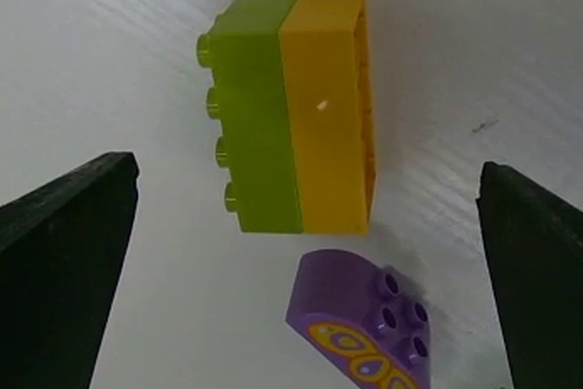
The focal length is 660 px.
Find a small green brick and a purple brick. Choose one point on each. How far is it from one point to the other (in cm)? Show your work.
Small green brick: pixel (238, 49), depth ≈ 17.0 cm
Purple brick: pixel (354, 310), depth ≈ 21.2 cm
Difference in the image plane ≈ 8.6 cm
Depth difference = 21.2 − 17.0 = 4.2 cm
Straight-line distance = √(difference in the image plane² + depth difference²) = √(8.6² + 4.2²) = 9.6 cm
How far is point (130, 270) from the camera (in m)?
0.25
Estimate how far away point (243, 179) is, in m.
0.19
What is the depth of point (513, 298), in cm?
11.9
